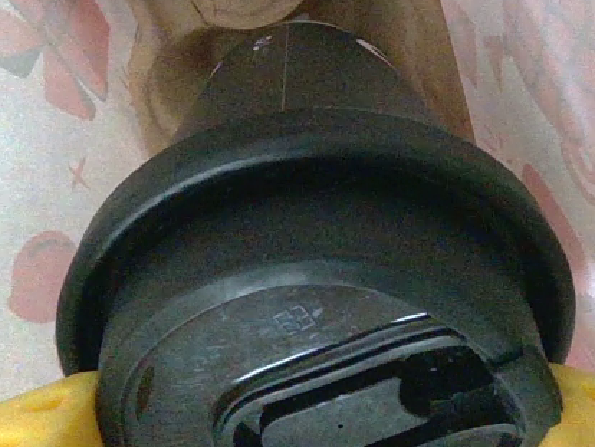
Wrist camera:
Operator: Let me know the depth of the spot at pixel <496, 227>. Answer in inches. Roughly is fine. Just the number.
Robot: 3
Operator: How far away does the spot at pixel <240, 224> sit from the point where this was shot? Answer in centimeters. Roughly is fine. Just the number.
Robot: 7
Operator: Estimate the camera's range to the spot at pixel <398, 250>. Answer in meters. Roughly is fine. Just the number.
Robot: 0.07
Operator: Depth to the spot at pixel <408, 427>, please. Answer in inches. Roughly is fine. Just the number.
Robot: 3
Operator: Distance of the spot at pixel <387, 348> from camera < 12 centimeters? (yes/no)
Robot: yes
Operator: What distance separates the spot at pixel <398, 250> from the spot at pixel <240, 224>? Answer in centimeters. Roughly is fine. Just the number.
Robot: 2
